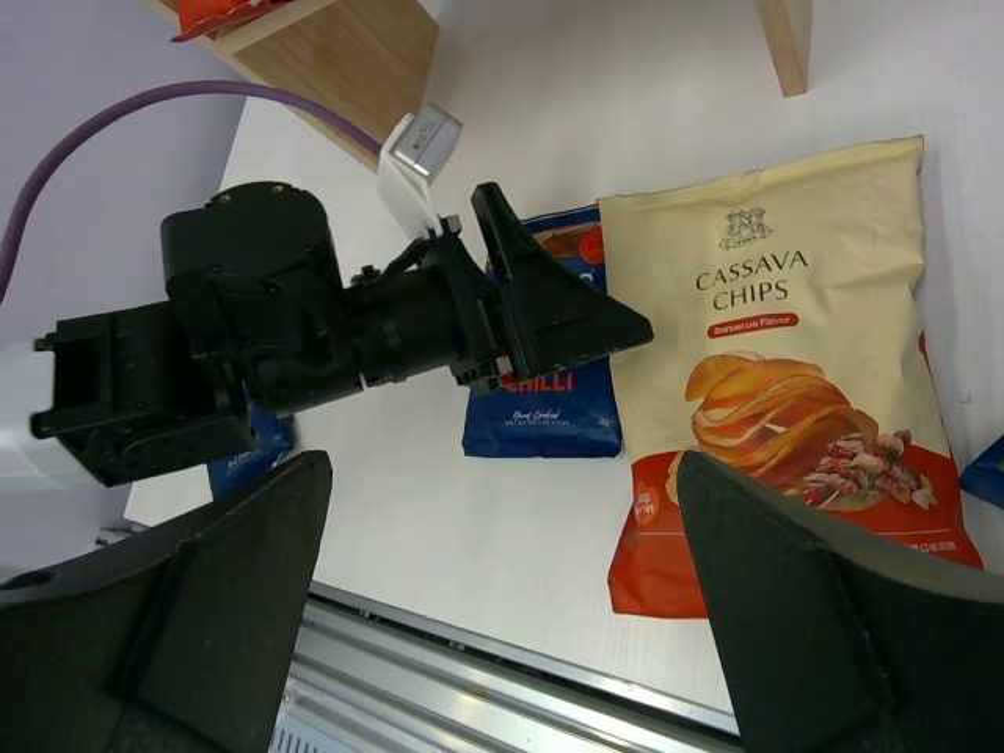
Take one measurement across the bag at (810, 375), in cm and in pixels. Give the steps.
Real span ≈ 16.6 cm
Edge pixels: (618, 403), (924, 360)
Apparent span = √((924 − 618)² + (403 − 360)²) = 309 px
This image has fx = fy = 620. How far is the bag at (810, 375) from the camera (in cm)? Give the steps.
Depth = focal length × real span ÷ apparent span = 620 × 16.6 ÷ 309 = 33.3 cm
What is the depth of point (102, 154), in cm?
78.4
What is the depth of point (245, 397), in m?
0.30
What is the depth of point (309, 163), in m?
0.75
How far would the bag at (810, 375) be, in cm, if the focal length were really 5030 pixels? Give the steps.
Depth = focal length × real span ÷ apparent span = 5030 × 16.6 ÷ 309 = 270.2 cm
